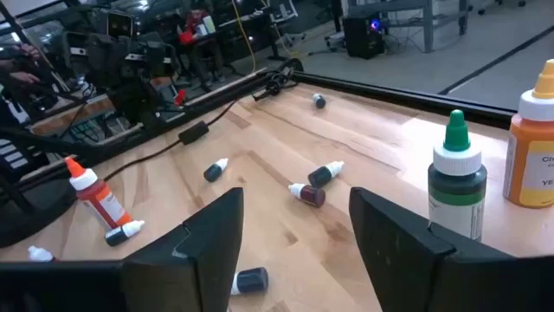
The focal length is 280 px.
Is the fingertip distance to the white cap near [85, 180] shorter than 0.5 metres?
yes
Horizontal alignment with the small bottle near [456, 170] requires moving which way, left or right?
right
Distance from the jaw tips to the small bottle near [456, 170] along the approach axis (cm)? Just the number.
7.3
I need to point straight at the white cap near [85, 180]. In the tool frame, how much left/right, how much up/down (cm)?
left by 24.6, then down by 9.6
